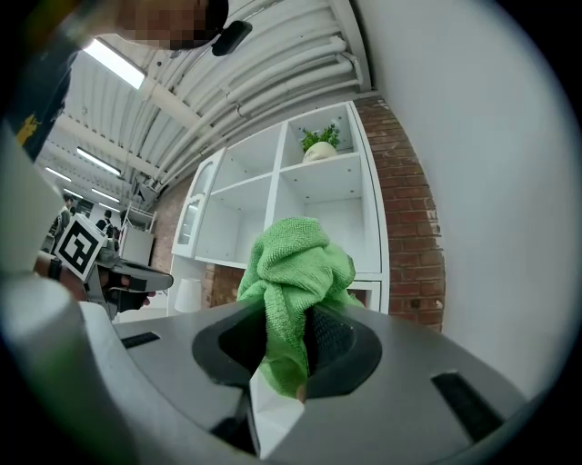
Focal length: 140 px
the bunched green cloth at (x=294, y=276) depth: 9.0 centimeters
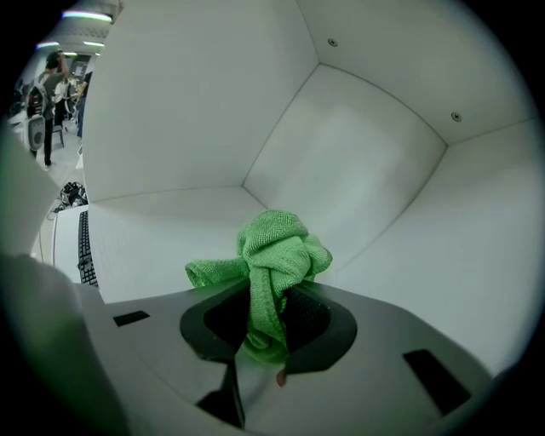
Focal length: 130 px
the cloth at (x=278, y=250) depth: 9.6 centimeters
